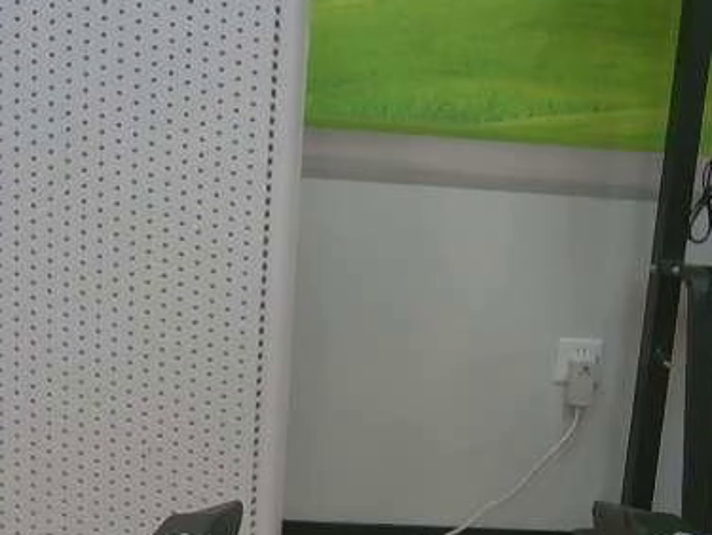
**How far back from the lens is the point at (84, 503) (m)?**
0.816 meters.

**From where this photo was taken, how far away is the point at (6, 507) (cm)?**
81.3 centimeters.

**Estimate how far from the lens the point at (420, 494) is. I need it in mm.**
1366 millimeters.

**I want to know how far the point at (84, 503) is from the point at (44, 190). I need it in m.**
0.342 meters.

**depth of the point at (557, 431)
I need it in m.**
1.364 meters.

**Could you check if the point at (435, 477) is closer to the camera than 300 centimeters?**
Yes.

